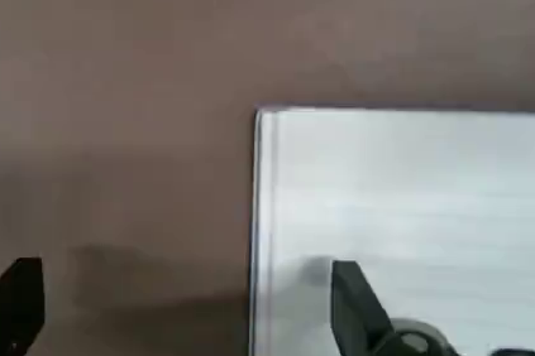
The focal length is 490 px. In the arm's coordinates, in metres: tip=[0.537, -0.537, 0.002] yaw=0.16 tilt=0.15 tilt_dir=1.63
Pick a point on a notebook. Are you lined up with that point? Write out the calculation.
Notebook: at (476, 220)
Where the gripper would land: (191, 257)
Error right in the picture ≈ 0.093 m
Error up in the picture ≈ 0.013 m
Picture right, in the arm's axes = (cos(yaw), sin(yaw)) = (cos(0.16), sin(0.16)) = (0.987, 0.159)
Picture up, in the arm's axes = (-sin(yaw), cos(yaw)) = (-0.159, 0.987)
Move = error right · picture right + error up · picture up = 0.093 · (0.987, 0.159) + 0.013 · (-0.159, 0.987) = (0.090, 0.028) m
New position = tip + move = (0.537, -0.537) + (0.090, 0.028) = (0.627, -0.509) m
Distance to move = √(0.090² + 0.028²) = 0.094 m
Lined up (within 0.02 m)? 0.094 ≥ 0.02, so no
